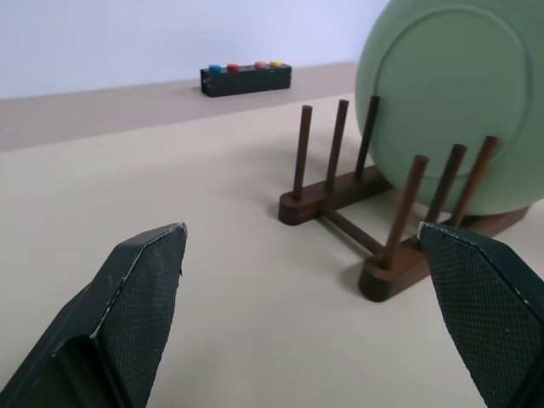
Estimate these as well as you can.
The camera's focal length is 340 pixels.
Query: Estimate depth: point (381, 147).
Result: 30.0 centimetres
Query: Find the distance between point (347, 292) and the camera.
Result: 21.9 centimetres
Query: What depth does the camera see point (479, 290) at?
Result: 7.4 centimetres
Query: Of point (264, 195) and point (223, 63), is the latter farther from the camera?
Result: Yes
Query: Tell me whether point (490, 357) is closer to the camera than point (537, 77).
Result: Yes
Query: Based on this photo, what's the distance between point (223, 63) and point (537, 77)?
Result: 58.8 centimetres
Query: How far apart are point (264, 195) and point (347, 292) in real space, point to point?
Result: 12.9 centimetres
